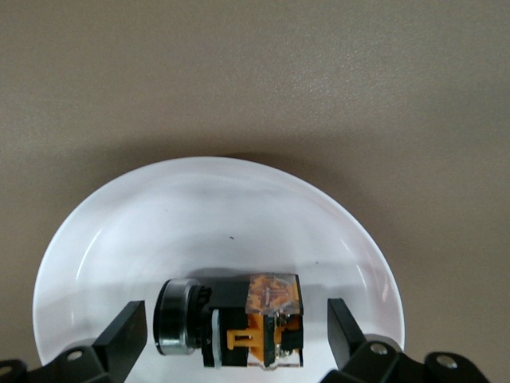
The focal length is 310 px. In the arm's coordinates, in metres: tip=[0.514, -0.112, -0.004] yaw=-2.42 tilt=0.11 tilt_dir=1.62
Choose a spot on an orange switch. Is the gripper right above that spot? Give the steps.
Orange switch: at (231, 323)
Going straight down, the gripper lands at: (236, 305)
Gap right in the picture ~ 0.002 m
Gap up in the picture ~ 0.009 m (as if seen from straight overhead; perspective puts the point's pixel below the landing spot)
Picture right, in the arm's axes = (cos(yaw), sin(yaw)) = (cos(-2.42), sin(-2.42)) = (-0.751, -0.661)
Picture up, in the arm's axes = (-sin(yaw), cos(yaw)) = (0.661, -0.751)
Move = gap right * picture right + gap up * picture up = 0.002 * (-0.751, -0.661) + 0.009 * (0.661, -0.751) = (0.004, -0.008) m
Goal = tip + move = (0.514, -0.112) + (0.004, -0.008) = (0.518, -0.120) m
Length of the move = sqrt(0.004**2 + (-0.008)**2) = 0.009 m
Lined up (within 0.02 m)? 0.009 < 0.02, so yes
